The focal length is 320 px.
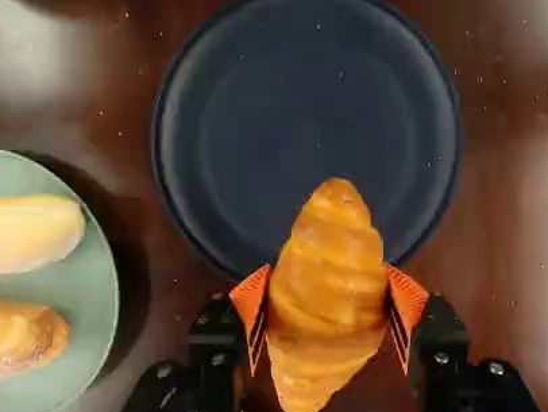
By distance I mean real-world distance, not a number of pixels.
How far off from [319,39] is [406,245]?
187 millimetres

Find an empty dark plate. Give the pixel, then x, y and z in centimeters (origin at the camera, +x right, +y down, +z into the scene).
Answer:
[313, 80], at (3.4, -10.6, 27.8)

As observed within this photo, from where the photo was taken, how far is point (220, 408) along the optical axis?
106 mm

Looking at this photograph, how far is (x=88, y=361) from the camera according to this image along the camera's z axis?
319 mm

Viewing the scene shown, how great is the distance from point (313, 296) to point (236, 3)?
0.810ft

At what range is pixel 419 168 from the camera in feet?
0.845

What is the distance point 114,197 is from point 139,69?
4.60 inches

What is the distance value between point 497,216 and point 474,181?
0.120 ft

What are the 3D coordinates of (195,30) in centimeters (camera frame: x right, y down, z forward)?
(-6.2, -14.2, 28.4)

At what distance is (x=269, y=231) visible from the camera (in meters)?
0.288

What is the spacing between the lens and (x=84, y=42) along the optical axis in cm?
32.4

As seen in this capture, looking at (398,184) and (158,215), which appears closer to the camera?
(398,184)

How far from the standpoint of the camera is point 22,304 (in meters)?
0.313

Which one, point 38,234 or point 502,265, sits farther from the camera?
point 38,234

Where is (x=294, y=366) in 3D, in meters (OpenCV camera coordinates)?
(0.011, 0.083, 0.160)

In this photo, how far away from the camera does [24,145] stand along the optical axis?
339 mm

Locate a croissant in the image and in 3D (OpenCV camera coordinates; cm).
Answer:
(327, 297), at (2.5, 4.3, 14.7)

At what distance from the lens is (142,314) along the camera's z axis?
1.047 ft

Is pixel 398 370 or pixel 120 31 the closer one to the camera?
pixel 398 370
